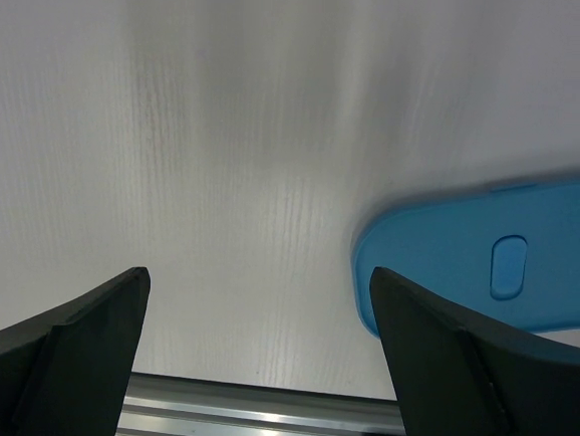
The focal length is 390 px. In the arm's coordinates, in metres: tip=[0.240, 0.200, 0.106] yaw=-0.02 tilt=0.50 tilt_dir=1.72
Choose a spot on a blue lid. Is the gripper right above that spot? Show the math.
Blue lid: at (496, 252)
Where the gripper would land: (274, 199)
Offset right in the image ≈ 0.134 m
Offset up in the image ≈ -0.030 m
Image right, in the arm's axes = (cos(yaw), sin(yaw)) = (cos(-0.02), sin(-0.02)) = (1.000, -0.020)
Image up, in the arm's axes = (-sin(yaw), cos(yaw)) = (0.020, 1.000)
Move = offset right × image right + offset up × image up = 0.134 × (1.000, -0.020) + (-0.030) × (0.020, 1.000) = (0.133, -0.033) m
Target = tip + move = (0.240, 0.200) + (0.133, -0.033) = (0.373, 0.167) m
Distance to move = √(0.133² + (-0.033)²) = 0.137 m
Lined up (within 0.02 m)? 0.137 ≥ 0.02, so no
